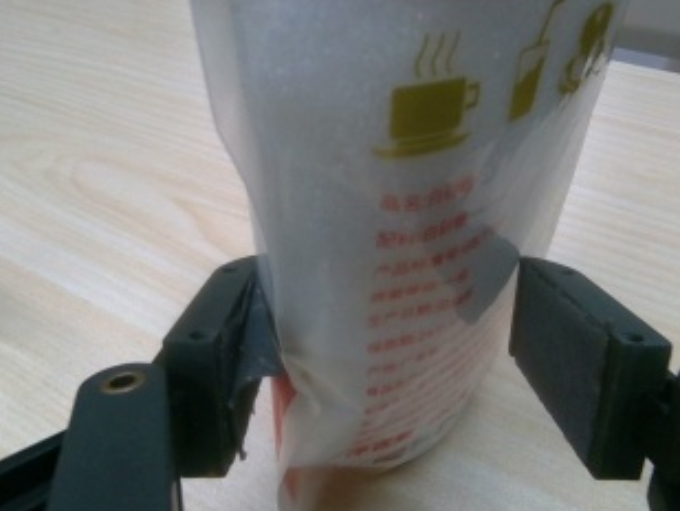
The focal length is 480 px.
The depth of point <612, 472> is 7 cm.
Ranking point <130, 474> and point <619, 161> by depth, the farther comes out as point <619, 161>.
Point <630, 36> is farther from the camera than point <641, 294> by 98 cm.
